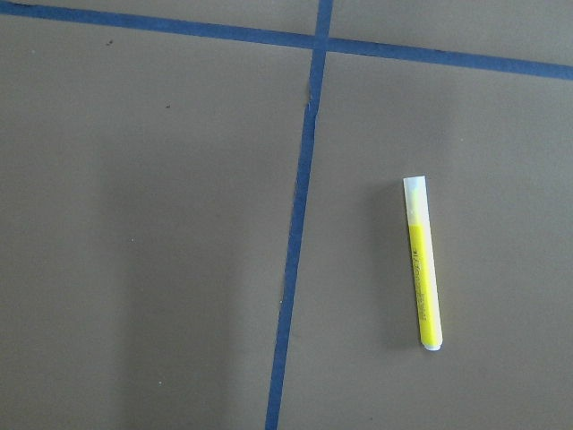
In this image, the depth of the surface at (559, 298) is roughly 32.1 centimetres.
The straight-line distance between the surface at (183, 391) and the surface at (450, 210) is 25.4 centimetres.
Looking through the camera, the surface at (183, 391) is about 33.2 centimetres away.
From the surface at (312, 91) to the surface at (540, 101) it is 17.2 centimetres.
